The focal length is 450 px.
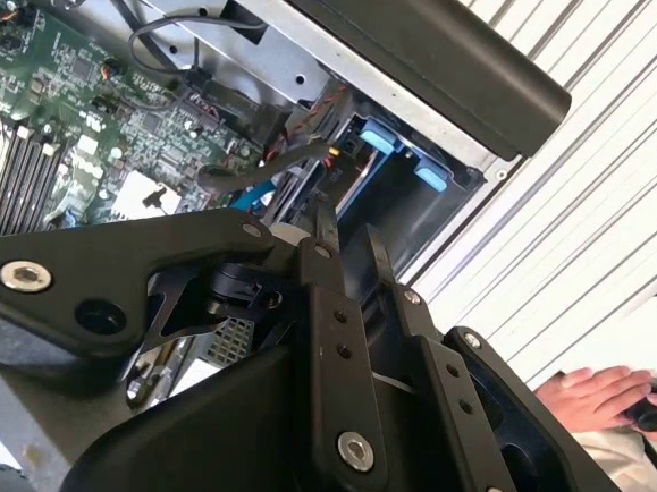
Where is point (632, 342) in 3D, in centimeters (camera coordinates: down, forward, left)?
(12.6, 57.8, -39.5)

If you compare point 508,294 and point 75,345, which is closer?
point 75,345

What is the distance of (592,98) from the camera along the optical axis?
33.9 cm

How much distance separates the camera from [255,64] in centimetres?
25.0

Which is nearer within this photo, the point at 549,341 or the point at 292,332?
the point at 292,332

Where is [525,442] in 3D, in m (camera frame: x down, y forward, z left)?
(0.042, 0.095, -0.042)

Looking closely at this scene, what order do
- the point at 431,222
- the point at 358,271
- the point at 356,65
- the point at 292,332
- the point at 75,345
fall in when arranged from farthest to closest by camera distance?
the point at 431,222 > the point at 356,65 > the point at 358,271 > the point at 292,332 > the point at 75,345

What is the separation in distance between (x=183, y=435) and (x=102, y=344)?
0.058ft

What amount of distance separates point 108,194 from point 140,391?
188 mm

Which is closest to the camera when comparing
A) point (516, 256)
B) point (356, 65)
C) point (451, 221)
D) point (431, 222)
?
point (356, 65)

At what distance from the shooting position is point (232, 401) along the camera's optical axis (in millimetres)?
72

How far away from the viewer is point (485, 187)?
20.7 cm

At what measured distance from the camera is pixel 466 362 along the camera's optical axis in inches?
4.42

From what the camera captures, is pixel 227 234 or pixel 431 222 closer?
pixel 227 234

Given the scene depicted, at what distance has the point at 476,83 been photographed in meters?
0.183

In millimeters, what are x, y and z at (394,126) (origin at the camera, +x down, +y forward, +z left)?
(-56, 209, -31)

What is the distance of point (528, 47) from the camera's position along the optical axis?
0.324 metres

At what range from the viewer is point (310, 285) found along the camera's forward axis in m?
0.104

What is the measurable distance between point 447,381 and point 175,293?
0.058 m

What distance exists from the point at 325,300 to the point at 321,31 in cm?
12.4

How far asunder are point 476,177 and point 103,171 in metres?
0.298

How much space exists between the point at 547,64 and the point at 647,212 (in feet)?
0.527

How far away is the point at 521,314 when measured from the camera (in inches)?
17.16
